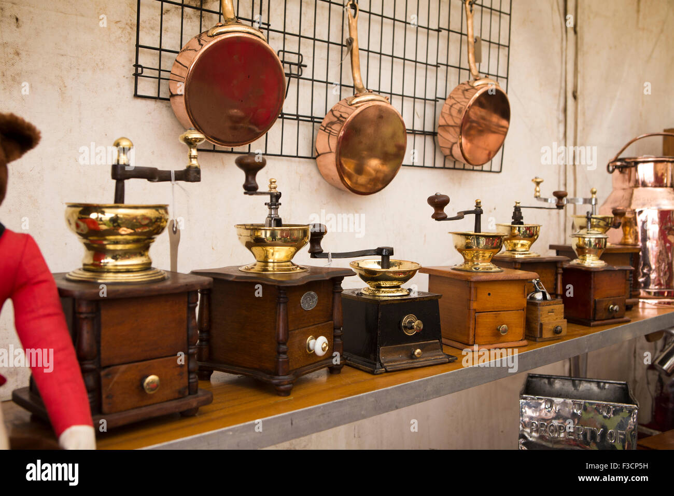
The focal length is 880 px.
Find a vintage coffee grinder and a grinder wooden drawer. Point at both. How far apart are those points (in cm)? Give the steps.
Vintage coffee grinder: at (129, 306), depth ≈ 72.2 cm
Grinder wooden drawer: at (132, 379), depth ≈ 72.4 cm
Offset in the image plane ≈ 6.0 cm
Depth offset = 72.4 - 72.2 = 0.2 cm
Total distance = √(offset in the image plane² + depth offset²) = √(6.0² + 0.2²) = 6.0 cm
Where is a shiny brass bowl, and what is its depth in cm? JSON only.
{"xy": [116, 240], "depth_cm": 73.0}
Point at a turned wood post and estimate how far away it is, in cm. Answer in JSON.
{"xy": [88, 349], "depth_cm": 70.0}
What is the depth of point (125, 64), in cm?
91.6
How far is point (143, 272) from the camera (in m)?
0.75
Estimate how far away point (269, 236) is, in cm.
85.0
